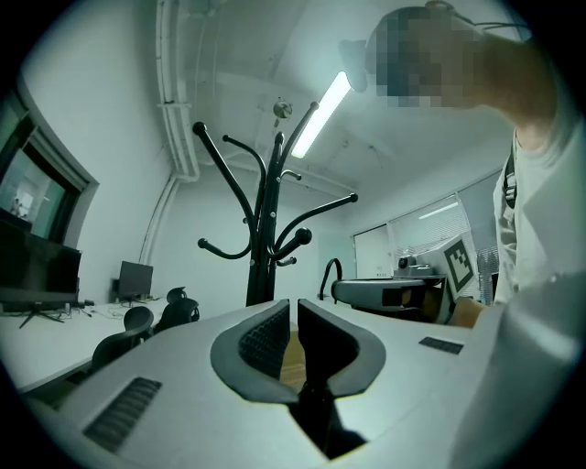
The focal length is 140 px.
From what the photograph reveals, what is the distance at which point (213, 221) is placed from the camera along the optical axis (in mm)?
2178

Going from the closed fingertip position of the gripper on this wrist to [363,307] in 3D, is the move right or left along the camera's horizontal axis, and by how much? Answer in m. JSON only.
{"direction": "right", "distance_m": 0.068}

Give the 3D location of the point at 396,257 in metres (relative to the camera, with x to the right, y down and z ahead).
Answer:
(1.877, 0.451, 2.161)

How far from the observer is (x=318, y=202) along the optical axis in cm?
329.2

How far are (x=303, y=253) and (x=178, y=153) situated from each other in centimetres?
278.0

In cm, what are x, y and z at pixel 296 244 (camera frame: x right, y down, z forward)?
(0.3, 1.4, 17.7)

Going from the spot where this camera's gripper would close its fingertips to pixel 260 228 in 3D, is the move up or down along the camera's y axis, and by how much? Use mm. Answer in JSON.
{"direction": "up", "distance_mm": 63}

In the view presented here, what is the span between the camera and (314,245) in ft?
9.63

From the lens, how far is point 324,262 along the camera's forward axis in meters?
2.91

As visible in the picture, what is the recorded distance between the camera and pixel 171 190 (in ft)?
6.09

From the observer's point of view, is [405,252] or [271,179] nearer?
[271,179]

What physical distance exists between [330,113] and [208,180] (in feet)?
7.61

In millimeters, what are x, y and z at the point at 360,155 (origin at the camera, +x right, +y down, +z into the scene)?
(1366, -1605, 2466)

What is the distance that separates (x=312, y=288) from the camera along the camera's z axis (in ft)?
8.75

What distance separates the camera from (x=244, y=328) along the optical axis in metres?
0.06

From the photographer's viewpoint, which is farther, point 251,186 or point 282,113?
point 251,186

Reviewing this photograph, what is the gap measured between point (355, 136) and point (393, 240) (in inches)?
79.98

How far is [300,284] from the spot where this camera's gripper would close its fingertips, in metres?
2.66

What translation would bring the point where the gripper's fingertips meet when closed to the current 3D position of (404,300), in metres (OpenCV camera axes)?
(0.108, 0.018, 0.004)

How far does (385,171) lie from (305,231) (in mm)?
3371

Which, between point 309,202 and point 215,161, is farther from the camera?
point 309,202

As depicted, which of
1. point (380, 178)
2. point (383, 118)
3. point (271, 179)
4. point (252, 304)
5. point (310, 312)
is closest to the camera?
point (310, 312)

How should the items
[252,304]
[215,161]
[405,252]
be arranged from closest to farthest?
[215,161]
[252,304]
[405,252]

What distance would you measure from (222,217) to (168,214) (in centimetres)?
94.5

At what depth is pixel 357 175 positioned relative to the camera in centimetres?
301.8

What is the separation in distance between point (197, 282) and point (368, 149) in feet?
12.73

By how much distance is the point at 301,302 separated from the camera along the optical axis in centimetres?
10.0
